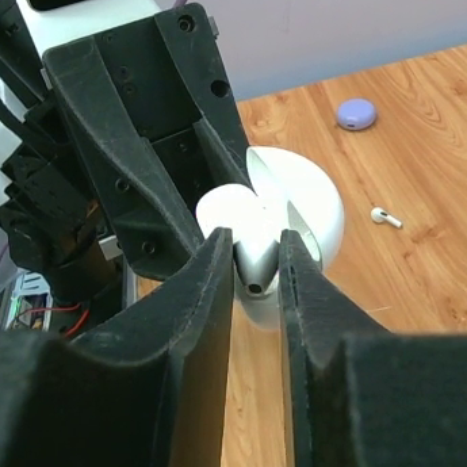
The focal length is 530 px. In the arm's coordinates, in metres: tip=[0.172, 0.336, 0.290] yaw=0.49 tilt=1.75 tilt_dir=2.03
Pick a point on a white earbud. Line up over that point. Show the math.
White earbud: at (253, 245)
Spot straight below the gripper: below the picture
Error right in the picture: about 0.001 m
Error up in the picture: about -0.005 m (measured in the arm's xy plane; from this camera angle, the point appears above the landing spot)
Picture right, in the arm's axes = (cos(yaw), sin(yaw)) = (cos(0.49), sin(0.49)) = (0.882, 0.471)
Picture up, in the arm's axes = (-sin(yaw), cos(yaw)) = (-0.471, 0.882)
Move = error right * picture right + error up * picture up = 0.001 * (0.882, 0.471) + (-0.005) * (-0.471, 0.882) = (0.003, -0.004) m
Goal = tip + move = (0.172, 0.336) + (0.003, -0.004) = (0.175, 0.332) m
Length of the move = sqrt(0.003^2 + (-0.004)^2) = 0.005 m
Lined up before moving (within 0.02 m)? 0.005 < 0.02, so yes
